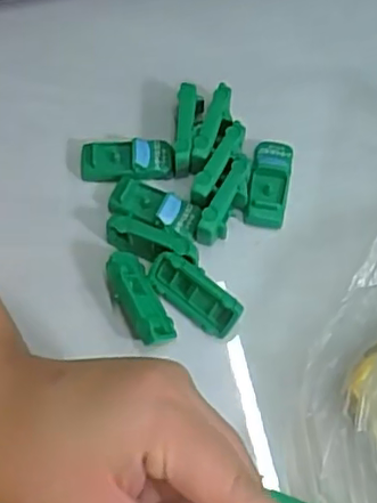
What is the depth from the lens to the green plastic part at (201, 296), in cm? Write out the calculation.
Opposite edges: (154, 260), (234, 328)
Real size across the line of sight ≈ 4.9 cm
Size in the image = √((234 − 154)² + (328 − 260)²) = 105 px
Focal length ≈ 670 px
Depth = focal length × real size ÷ size in the image = 670 × 4.9 ÷ 105 = 31.3 cm
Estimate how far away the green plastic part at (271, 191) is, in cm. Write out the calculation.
Opposite edges: (275, 141), (261, 228)
Real size across the line of sight ≈ 4.4 cm
Size in the image = √((275 − 261)² + (228 − 141)²) = 88 px
Depth = focal length × real size ÷ size in the image = 670 × 4.4 ÷ 88 = 33.5 cm
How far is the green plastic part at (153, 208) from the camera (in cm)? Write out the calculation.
Opposite edges: (111, 192), (198, 219)
Real size across the line of sight ≈ 4.5 cm
Size in the image = √((198 − 111)² + (219 − 192)²) = 91 px
Depth = focal length × real size ÷ size in the image = 670 × 4.5 ÷ 91 = 33.1 cm
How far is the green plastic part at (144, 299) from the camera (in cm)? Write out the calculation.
Opposite edges: (112, 253), (161, 345)
Real size across the line of sight ≈ 4.8 cm
Size in the image = √((161 − 112)² + (345 − 253)²) = 104 px
Depth = focal length × real size ÷ size in the image = 670 × 4.8 ÷ 104 = 30.9 cm
